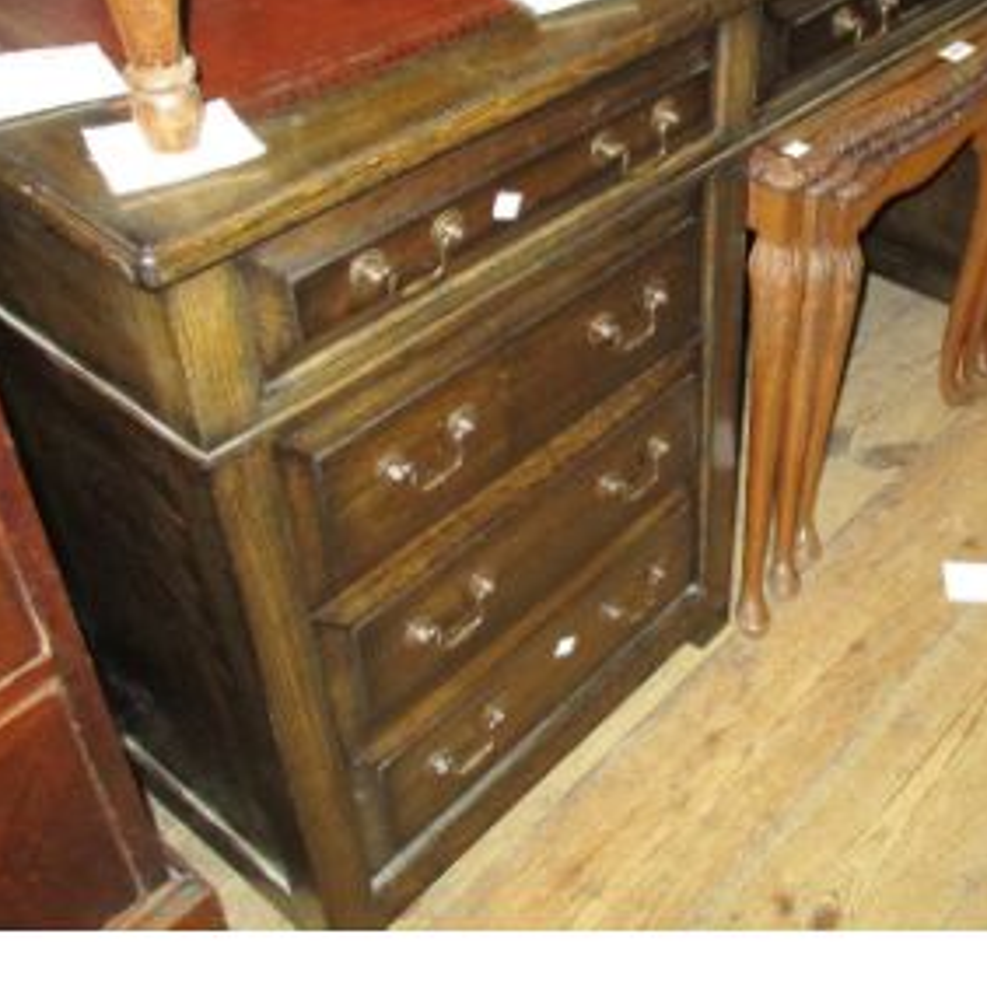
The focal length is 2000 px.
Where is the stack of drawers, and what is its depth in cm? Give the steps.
Location: (400, 491)
Opposite edges: (183, 813), (708, 36)
Apparent size = sqrt((708 - 183)**2 + (813 - 36)**2) = 938 px
Physical size ~ 77.4 cm
Distance from the camera = focal length * physical size / apparent size = 2000 * 77.4 / 938 = 165.0 cm
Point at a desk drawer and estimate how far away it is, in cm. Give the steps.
Location: (474, 201)
Opposite edges: (257, 316), (708, 75)
Apparent size = sqrt((708 - 257)**2 + (316 - 75)**2) = 511 px
Physical size ~ 39.1 cm
Distance from the camera = focal length * physical size / apparent size = 2000 * 39.1 / 511 = 153.0 cm
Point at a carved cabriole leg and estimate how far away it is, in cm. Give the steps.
Location: (768, 379)
Opposite edges: (750, 631), (778, 194)
Apparent size = sqrt((778 - 750)**2 + (631 - 194)**2) = 438 px
Physical size ~ 41.7 cm
Distance from the camera = focal length * physical size / apparent size = 2000 * 41.7 / 438 = 190.4 cm
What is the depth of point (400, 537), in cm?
161.8
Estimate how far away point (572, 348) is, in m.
1.709
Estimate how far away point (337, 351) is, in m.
1.476
